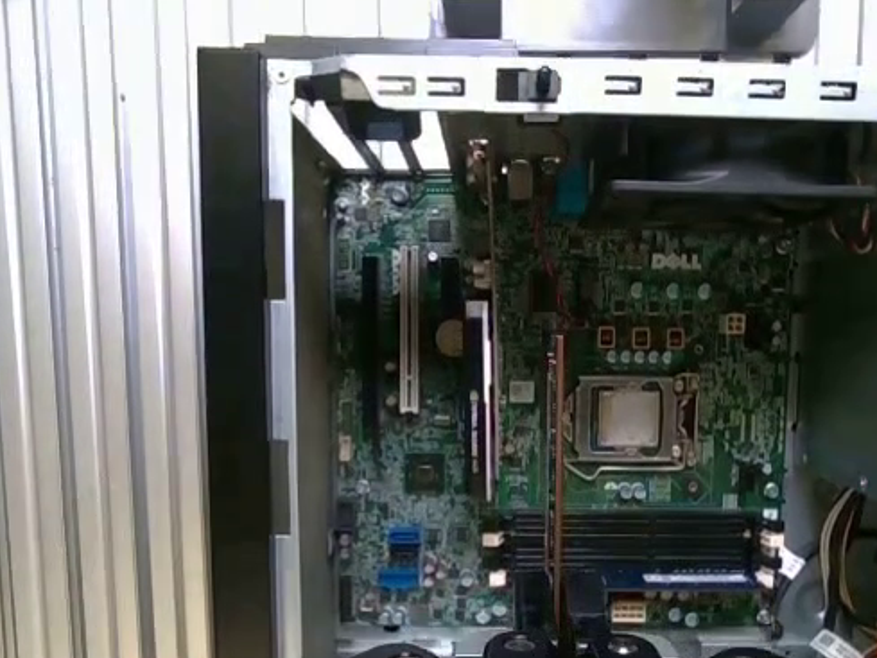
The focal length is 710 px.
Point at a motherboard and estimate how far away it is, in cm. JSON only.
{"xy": [492, 282], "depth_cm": 30.6}
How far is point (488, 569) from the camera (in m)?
0.375
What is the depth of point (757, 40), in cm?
37.3
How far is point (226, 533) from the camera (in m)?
0.229
